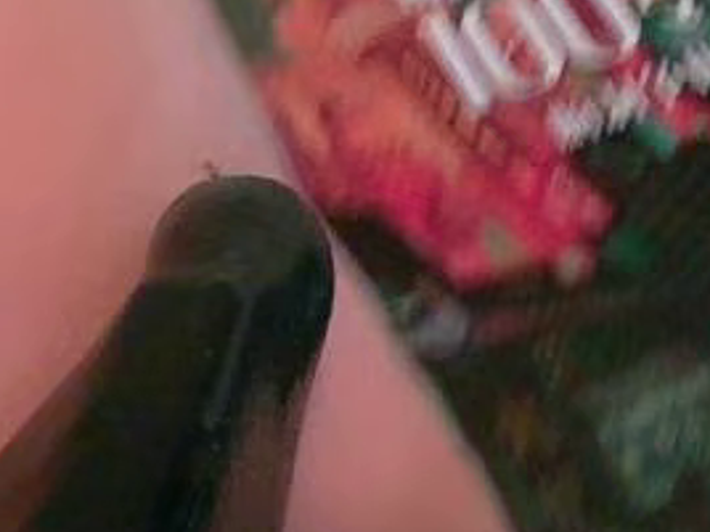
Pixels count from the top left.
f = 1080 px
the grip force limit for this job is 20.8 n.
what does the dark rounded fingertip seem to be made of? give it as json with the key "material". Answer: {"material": "rubber or plastic"}
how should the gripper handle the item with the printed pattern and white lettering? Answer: gently, with a light grip
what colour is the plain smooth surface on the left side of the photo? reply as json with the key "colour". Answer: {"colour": "pink"}
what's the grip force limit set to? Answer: 20.8 n
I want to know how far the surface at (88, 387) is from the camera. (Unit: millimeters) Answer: 72 mm or so.
